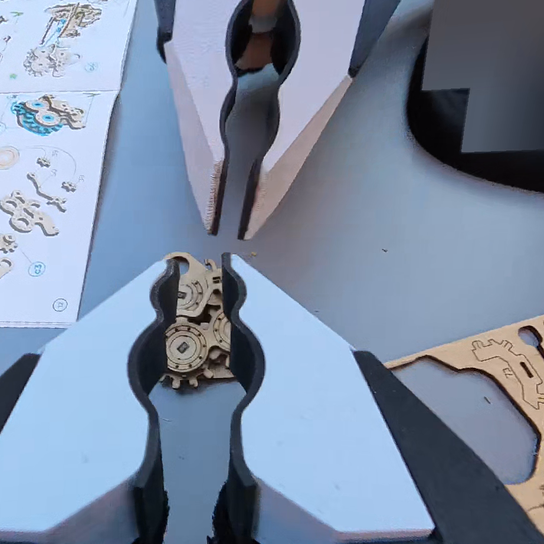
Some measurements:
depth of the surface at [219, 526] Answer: It's about 0.156 m away.
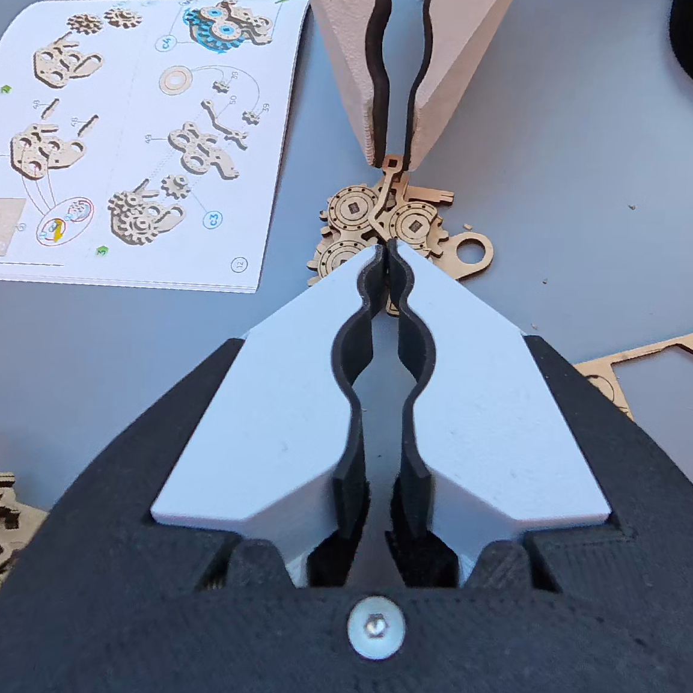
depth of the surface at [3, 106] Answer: It's about 0.221 m away.
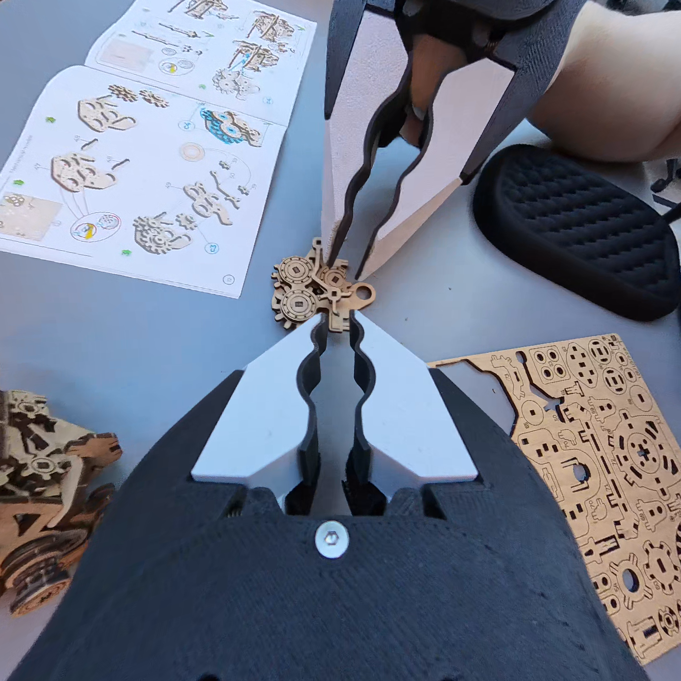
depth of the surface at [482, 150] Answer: It's about 0.122 m away.
